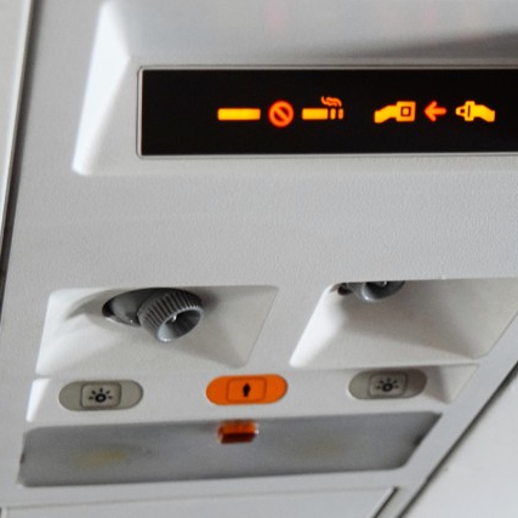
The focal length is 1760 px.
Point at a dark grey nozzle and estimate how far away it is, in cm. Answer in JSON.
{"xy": [157, 311], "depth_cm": 82.1}
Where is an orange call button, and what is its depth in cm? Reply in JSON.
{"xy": [246, 390], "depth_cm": 88.7}
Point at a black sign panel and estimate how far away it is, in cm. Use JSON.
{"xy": [351, 112], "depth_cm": 74.1}
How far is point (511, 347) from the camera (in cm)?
89.0
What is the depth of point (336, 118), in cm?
74.1
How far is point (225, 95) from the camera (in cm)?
72.8
